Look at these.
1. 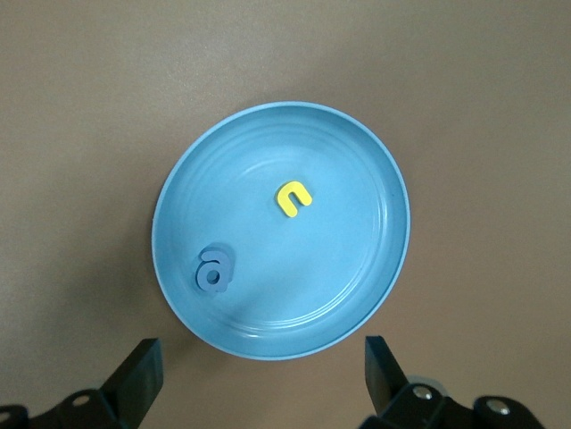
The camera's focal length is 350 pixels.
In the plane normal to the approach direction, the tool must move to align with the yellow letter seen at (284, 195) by 1 centimeter to the right and 6 centimeters up.
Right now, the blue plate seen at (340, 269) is 14 centimeters from the gripper tips.
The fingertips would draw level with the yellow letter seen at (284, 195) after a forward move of 10 centimeters.
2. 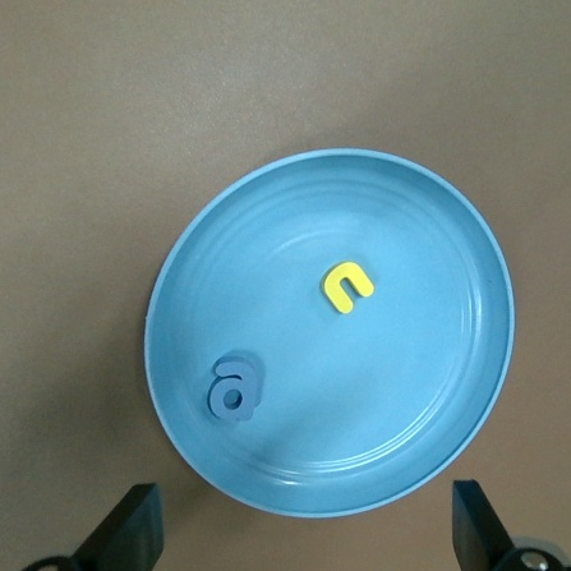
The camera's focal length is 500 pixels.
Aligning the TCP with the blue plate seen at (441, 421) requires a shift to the right.
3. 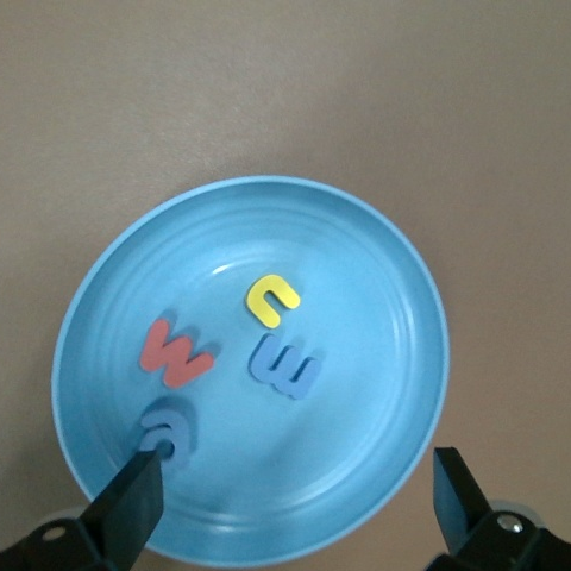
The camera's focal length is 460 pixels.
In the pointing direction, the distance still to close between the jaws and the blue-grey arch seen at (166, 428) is 6 centimeters.
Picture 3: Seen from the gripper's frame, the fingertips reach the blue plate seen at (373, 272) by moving 4 centimeters to the right, 6 centimeters up and 10 centimeters forward.
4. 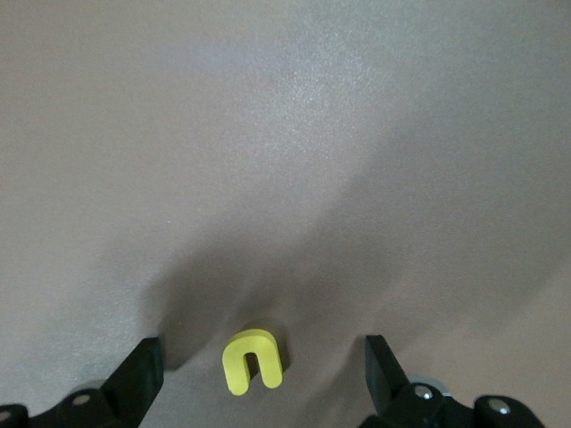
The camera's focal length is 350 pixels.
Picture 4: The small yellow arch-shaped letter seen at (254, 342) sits 14 centimeters from the camera.
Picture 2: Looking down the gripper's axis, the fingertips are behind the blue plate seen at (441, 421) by 13 centimeters.
